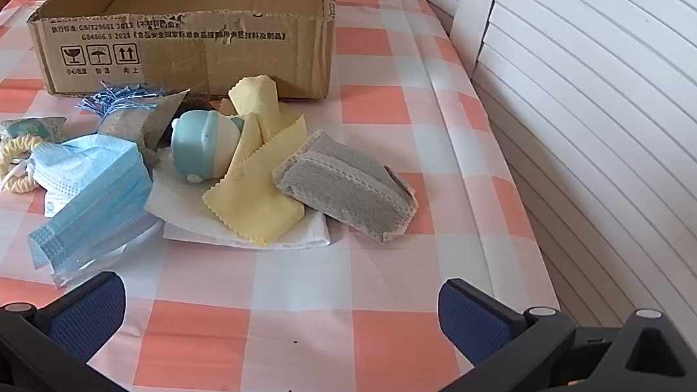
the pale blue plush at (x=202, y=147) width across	4 cm
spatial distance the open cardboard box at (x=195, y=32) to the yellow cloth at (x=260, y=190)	13 cm
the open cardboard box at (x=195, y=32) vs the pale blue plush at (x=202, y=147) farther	the open cardboard box
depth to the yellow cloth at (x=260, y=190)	31 cm
